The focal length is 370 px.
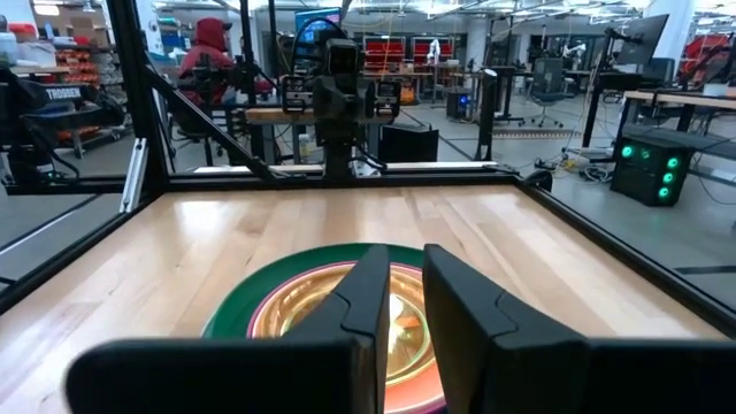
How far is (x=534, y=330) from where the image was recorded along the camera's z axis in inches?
2.40

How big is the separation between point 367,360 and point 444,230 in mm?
523

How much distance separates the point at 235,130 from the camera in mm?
2115

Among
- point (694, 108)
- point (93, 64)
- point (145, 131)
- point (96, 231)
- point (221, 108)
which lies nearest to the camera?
point (96, 231)

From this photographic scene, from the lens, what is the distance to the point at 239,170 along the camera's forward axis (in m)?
0.786

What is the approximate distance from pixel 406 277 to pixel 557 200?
0.403 m

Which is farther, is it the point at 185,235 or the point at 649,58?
the point at 649,58

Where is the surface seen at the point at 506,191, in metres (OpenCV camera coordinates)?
(0.270, -0.034, 0.727)

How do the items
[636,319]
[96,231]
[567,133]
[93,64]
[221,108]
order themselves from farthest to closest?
[567,133] > [93,64] > [221,108] > [96,231] > [636,319]

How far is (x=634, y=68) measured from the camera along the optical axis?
3464 mm

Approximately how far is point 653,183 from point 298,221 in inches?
137.44

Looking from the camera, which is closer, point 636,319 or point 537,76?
point 636,319

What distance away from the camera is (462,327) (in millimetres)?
72

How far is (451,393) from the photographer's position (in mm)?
81

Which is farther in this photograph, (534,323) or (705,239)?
(705,239)

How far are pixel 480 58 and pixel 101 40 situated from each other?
4.414m

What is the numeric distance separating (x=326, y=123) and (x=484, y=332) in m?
0.671

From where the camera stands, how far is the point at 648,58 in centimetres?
334.9

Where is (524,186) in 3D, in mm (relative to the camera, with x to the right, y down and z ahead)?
(304, -42, 724)

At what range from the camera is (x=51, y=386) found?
11.43 inches

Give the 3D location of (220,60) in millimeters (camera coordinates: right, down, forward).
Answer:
(-794, -800, 2013)

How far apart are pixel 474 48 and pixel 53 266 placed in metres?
5.216

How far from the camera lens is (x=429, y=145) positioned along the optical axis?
2.142 metres
